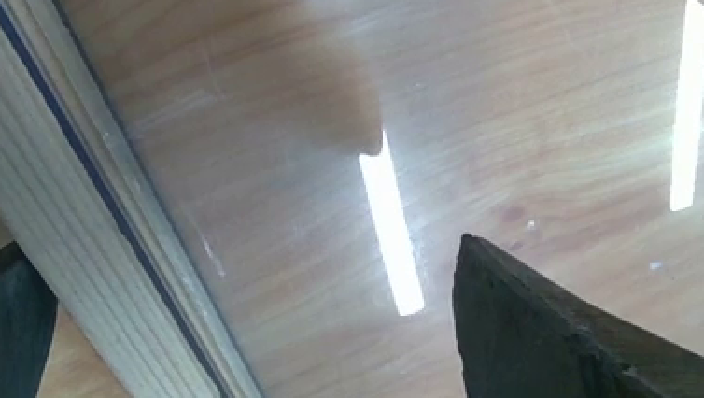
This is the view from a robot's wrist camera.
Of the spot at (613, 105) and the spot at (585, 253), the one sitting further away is the spot at (585, 253).
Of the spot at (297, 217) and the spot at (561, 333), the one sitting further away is the spot at (297, 217).
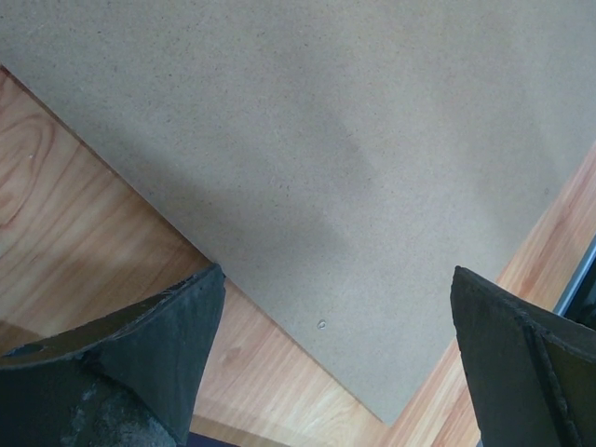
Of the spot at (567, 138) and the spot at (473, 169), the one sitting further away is the spot at (567, 138).
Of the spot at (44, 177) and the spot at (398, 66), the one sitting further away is the spot at (398, 66).
